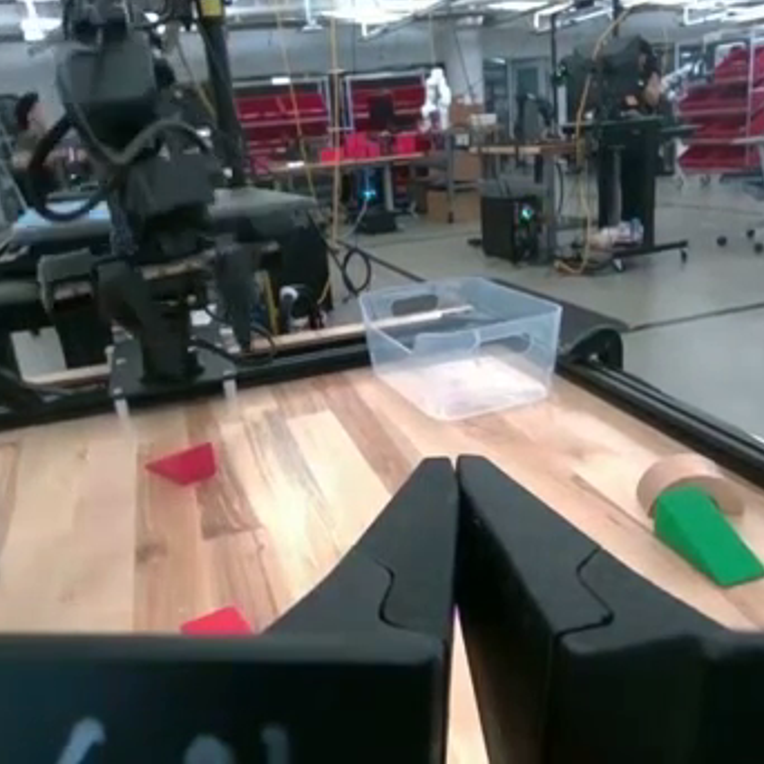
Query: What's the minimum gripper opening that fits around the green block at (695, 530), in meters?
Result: 0.033
